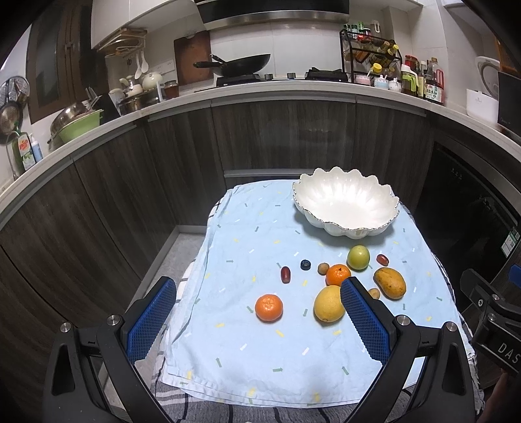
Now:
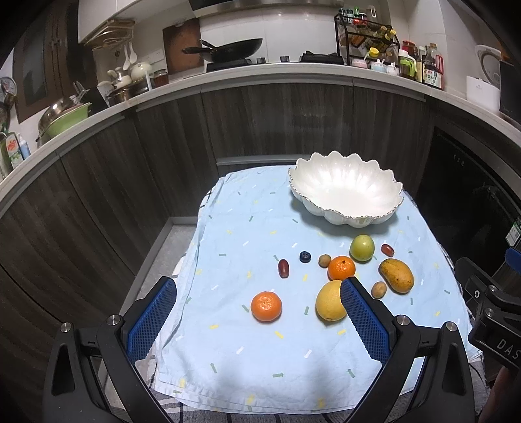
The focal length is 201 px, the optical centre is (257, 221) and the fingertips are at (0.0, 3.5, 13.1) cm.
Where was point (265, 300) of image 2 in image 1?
[268, 302]
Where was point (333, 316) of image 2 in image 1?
[330, 317]
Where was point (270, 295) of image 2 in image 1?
[273, 297]
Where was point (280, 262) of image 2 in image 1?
[283, 268]
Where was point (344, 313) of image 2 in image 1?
[340, 315]
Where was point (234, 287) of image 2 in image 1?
[240, 290]
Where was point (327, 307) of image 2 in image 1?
[324, 309]
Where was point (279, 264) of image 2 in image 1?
[282, 270]
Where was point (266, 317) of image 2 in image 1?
[268, 317]
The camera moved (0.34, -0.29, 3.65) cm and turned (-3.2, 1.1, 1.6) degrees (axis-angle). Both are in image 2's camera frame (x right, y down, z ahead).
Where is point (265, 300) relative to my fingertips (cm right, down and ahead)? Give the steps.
In image 1: (268, 302)
Lens distortion: small
Without the rotation = (268, 302) rotated by (3.2, -1.1, -1.6) degrees = (266, 289)
Shift in y = 289 - 300 = -11 px
Pixels from centre = 289 - 221 = 68 px
Depth = (focal length * move down - pixels from centre * move ahead) / shift = (201 * (-0.29) - 68 * 3.65) / (-11) = (-58.29 - 248.2) / (-11) = -306.49 / (-11) = 27.9 cm
Right of the camera ≈ 1.2 cm
Down from the camera ≈ 11.7 cm
From the fingertips = (right, down, depth) - fingertips = (1.2, 11.7, 27.9) - (0.0, 3.5, 13.1) = (1.2, 8.2, 14.8) cm
Between the fingers? no
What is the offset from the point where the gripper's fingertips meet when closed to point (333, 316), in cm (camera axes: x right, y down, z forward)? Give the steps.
In image 1: (330, 317)
Lens distortion: large, but it mostly cancels out here
Without the rotation = (330, 317) rotated by (3.2, -1.1, -1.6) degrees = (326, 301)
Shift in y = 301 - 316 = -15 px
Pixels from centre = 301 - 221 = 80 px
Depth = (focal length * move down - pixels from centre * move ahead) / shift = (201 * (-0.29) - 80 * 3.65) / (-15) = (-58.29 - 292) / (-15) = -350.29 / (-15) = 23.4 cm
Right of the camera ≈ 10.2 cm
Down from the camera ≈ 12.8 cm
From the fingertips = (right, down, depth) - fingertips = (10.2, 12.8, 23.4) - (0.0, 3.5, 13.1) = (10.2, 9.3, 10.3) cm
Between the fingers? no
